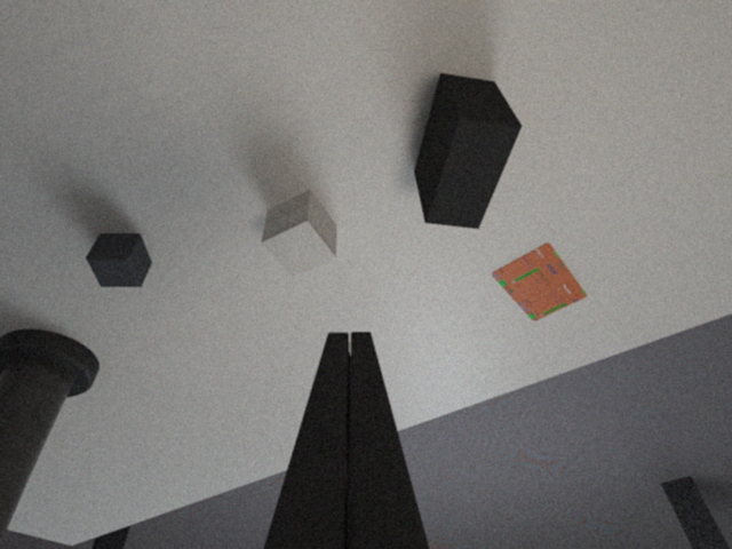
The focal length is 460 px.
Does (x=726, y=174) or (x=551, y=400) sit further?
(x=551, y=400)

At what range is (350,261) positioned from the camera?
1.245ft

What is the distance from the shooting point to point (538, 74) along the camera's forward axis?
10.99 inches

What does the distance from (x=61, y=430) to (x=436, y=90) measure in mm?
578

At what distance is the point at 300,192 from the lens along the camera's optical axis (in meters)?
0.331

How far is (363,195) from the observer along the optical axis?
335 mm

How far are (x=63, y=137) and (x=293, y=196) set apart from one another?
0.151 metres

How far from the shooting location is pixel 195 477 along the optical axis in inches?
25.96

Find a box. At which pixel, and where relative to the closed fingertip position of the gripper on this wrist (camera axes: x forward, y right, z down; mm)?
(463, 150), offset (104, 57, -89)

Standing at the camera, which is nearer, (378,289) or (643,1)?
(643,1)

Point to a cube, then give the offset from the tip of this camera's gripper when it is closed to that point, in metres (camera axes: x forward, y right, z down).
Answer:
(119, 260), offset (0.189, -0.173, -0.033)

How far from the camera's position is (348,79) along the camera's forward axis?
10.89 inches

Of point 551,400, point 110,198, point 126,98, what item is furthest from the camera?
point 551,400

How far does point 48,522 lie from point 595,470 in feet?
7.550

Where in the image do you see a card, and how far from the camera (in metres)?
(540, 283), 0.405 metres

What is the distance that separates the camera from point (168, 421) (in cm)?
54.8

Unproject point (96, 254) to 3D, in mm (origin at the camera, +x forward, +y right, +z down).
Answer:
(331, -195, -14)

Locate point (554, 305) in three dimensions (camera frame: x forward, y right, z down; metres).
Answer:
(0.427, 0.176, 0.029)

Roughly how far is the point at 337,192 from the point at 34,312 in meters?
0.300

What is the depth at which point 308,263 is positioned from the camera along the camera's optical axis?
12.94 inches

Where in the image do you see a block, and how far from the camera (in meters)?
(300, 233), 0.310 meters
